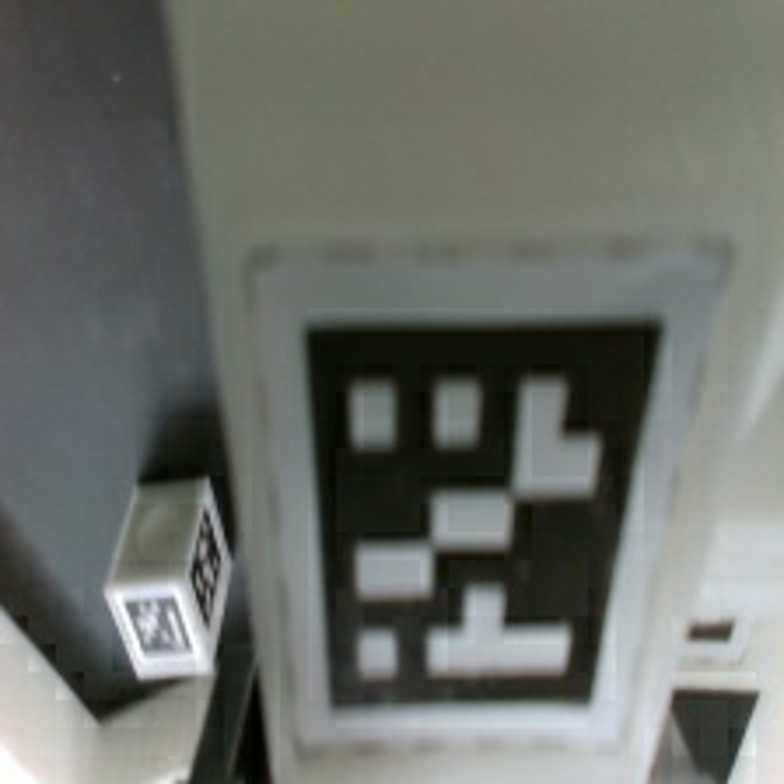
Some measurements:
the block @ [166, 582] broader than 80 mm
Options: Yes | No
No
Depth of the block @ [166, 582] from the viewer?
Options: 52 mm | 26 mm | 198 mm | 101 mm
198 mm
